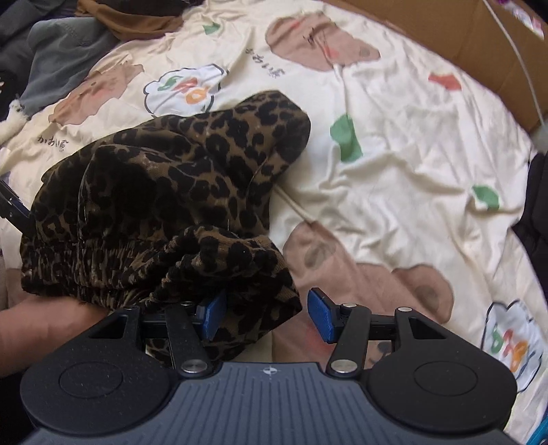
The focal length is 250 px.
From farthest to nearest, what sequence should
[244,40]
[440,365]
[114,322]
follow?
1. [244,40]
2. [114,322]
3. [440,365]

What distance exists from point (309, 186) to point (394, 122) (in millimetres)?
163

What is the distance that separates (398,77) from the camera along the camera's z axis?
314 mm

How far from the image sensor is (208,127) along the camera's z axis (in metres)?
0.21

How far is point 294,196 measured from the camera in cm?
24.1

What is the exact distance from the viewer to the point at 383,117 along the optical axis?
28.2cm

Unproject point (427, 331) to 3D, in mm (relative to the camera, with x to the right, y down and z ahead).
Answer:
(52, 34, 69)

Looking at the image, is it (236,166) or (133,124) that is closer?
(236,166)

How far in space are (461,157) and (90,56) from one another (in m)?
0.71

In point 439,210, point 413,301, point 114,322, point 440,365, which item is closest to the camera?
point 440,365

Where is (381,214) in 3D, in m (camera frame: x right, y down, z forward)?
(0.107, -0.017, 0.232)

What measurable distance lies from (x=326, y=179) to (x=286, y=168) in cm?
4.1

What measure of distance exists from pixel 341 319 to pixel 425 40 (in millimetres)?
650

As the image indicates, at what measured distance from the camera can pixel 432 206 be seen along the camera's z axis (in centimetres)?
24.0

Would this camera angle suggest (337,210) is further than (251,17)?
No

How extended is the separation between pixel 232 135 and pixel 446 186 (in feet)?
0.78

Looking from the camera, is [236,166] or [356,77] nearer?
[236,166]

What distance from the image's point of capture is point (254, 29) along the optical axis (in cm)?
36.2

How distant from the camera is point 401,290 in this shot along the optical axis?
0.686 ft

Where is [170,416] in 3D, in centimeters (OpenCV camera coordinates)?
(-2.1, 3.8, 3.9)

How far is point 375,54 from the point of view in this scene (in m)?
0.34

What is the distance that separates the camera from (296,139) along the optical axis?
0.732ft

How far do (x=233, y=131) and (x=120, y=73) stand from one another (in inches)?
13.57
